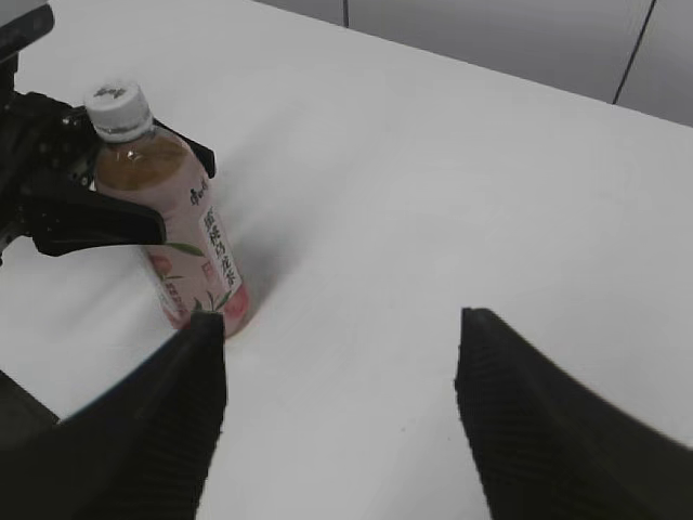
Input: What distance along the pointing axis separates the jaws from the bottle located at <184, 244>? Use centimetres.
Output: The bottle located at <184, 244> is 21.2 cm ahead.
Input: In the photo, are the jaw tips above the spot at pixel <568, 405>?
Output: Yes.
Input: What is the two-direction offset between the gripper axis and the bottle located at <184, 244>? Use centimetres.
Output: Go 9.8 cm to the left and 7.0 cm down.
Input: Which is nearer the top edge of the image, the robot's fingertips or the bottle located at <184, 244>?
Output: The bottle located at <184, 244> is closer to the top edge than the robot's fingertips.
